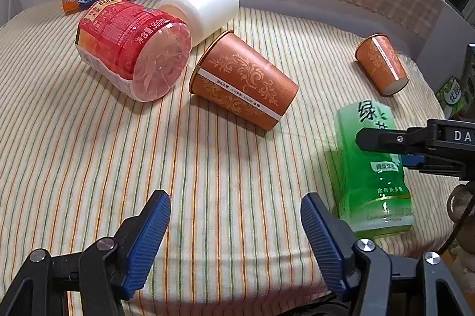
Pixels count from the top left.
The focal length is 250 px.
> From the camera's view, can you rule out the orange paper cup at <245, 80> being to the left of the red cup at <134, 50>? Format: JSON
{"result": "yes"}
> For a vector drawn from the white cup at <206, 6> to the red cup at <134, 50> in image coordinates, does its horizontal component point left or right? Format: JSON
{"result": "left"}
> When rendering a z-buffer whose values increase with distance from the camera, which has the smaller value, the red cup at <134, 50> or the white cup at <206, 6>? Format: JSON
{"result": "the red cup"}
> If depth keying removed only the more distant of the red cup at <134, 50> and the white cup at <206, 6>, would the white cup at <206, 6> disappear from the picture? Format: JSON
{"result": "yes"}
